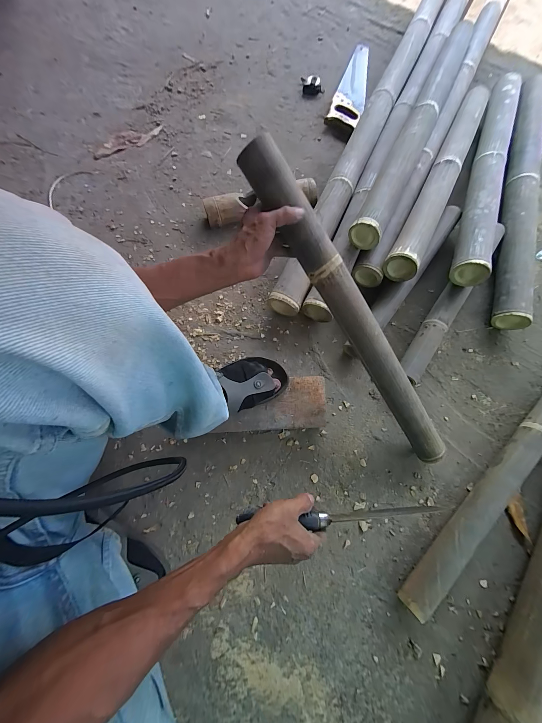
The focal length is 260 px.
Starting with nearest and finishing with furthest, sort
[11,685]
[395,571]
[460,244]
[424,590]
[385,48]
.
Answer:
1. [11,685]
2. [424,590]
3. [395,571]
4. [460,244]
5. [385,48]

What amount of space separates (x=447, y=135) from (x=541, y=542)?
119.2 centimetres

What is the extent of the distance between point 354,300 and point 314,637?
0.679 metres

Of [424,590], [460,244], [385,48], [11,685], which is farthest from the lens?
[385,48]

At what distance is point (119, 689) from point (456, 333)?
903 mm

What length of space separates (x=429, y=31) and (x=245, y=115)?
32.38 inches

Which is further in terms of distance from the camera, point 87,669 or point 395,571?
point 395,571

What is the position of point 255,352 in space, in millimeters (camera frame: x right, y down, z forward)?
(-41, -26, 690)

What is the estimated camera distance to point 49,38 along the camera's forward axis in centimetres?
106.5

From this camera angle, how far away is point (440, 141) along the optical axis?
0.861 m

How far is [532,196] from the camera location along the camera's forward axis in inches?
30.36

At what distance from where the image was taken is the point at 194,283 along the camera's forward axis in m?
0.395

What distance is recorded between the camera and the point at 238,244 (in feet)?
1.234

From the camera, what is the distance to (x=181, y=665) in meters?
0.506

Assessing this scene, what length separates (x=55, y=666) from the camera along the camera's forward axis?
21.8 centimetres

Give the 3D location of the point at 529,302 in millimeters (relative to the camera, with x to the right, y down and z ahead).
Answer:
(682, -155, 676)

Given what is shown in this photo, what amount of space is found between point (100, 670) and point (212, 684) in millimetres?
461

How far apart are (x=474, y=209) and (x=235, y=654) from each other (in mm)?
1206

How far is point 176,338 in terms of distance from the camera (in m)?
0.198

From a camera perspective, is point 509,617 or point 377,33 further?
point 377,33

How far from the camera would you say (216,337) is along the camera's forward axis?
0.692m

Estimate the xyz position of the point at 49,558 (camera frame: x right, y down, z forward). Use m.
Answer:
(-0.241, 0.214, 0.279)

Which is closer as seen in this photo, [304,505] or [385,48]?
[304,505]
